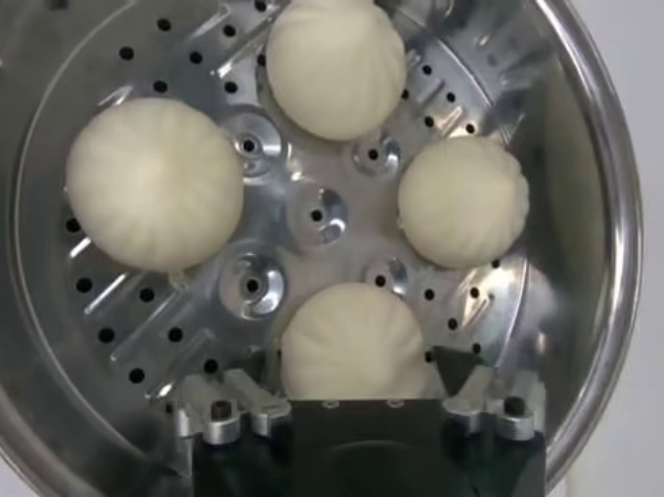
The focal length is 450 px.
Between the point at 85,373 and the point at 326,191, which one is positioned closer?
the point at 85,373

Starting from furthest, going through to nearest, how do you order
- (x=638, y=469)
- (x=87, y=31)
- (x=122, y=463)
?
(x=638, y=469)
(x=87, y=31)
(x=122, y=463)

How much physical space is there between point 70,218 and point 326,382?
0.477ft

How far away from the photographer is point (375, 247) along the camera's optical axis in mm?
251

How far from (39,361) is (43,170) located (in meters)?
0.084

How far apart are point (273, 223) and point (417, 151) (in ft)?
0.319

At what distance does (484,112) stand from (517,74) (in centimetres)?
2.8

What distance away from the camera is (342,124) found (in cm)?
22.8

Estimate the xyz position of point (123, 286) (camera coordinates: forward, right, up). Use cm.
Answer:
(20.7, -9.7, -1.8)

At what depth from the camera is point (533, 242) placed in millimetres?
264

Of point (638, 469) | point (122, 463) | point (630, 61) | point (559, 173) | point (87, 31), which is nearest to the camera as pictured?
point (122, 463)

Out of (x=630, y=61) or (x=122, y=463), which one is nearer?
(x=122, y=463)

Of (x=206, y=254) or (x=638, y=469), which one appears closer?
(x=206, y=254)

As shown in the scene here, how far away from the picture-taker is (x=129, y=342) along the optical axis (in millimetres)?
205

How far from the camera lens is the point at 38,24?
0.181m

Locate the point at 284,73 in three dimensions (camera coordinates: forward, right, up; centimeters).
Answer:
(21.8, -2.3, 8.5)

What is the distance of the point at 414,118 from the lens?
0.268 m

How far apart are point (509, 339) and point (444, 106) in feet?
0.483

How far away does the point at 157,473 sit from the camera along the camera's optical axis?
18.8 cm

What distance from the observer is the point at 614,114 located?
9.05 inches

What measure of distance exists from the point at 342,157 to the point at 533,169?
4.45 inches

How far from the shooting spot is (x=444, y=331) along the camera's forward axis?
25.9 centimetres

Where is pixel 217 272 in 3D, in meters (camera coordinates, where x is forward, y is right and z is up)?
(0.222, -0.057, -0.012)
